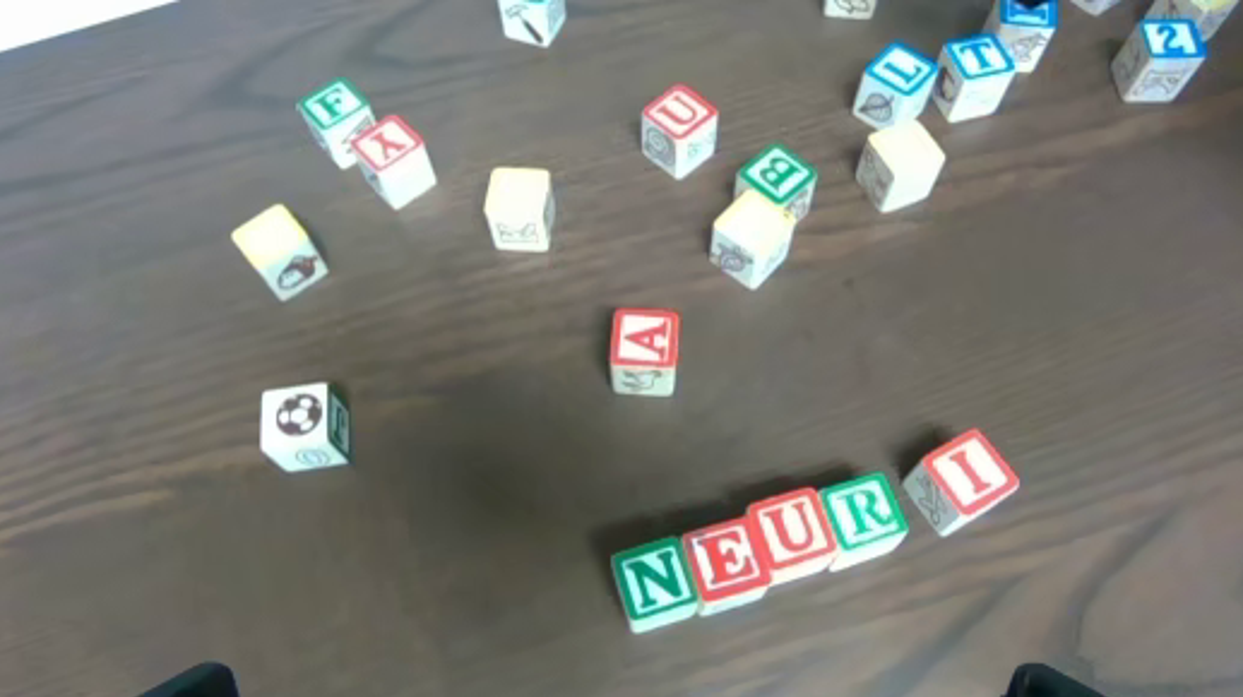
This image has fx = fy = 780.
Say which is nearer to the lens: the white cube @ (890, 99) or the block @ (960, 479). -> The block.
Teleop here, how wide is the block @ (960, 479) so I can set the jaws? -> 3.9 centimeters.
